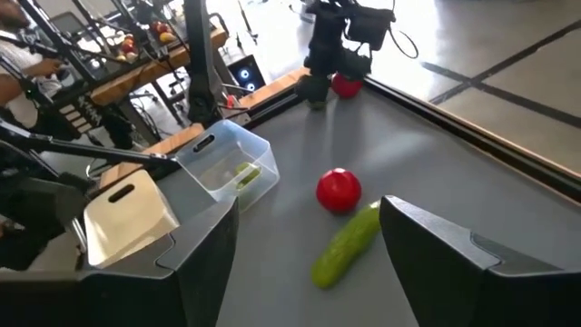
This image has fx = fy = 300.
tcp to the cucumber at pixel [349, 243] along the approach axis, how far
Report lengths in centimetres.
23.6 cm

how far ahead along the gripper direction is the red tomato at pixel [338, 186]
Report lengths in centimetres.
31.1 cm

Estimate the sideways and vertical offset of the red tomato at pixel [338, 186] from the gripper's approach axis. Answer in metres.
0.061 m to the right; 0.134 m down

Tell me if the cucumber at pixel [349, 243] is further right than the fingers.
yes

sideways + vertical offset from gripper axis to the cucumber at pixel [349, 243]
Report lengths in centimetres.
6.9 cm to the right; 18.4 cm down

